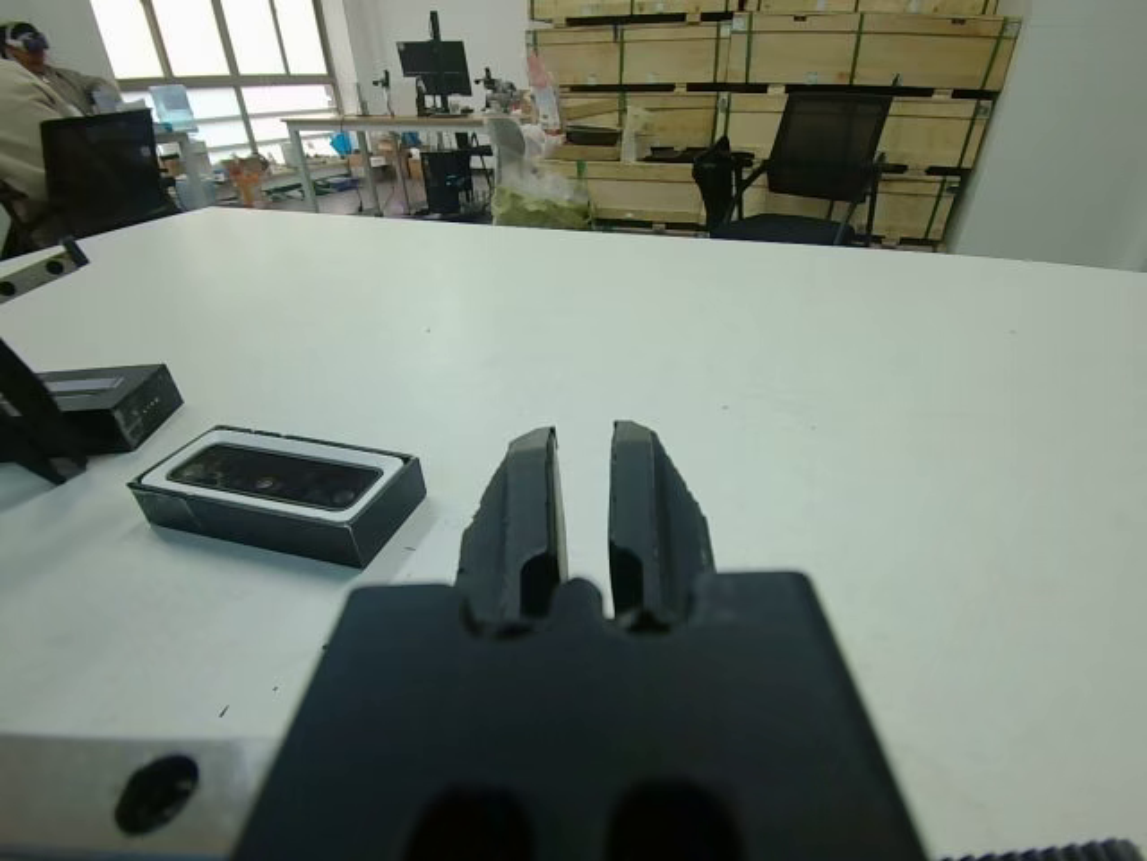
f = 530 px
Input: If a pan meant to centre the lid went the right way but far too far, which edge of the view would the lid drift toward, left or right?
Output: right
Input: Imagine wiping the image blank with a sideways stroke beginning at the left border. Does the lid vanish ahead of the centre point?
Output: yes
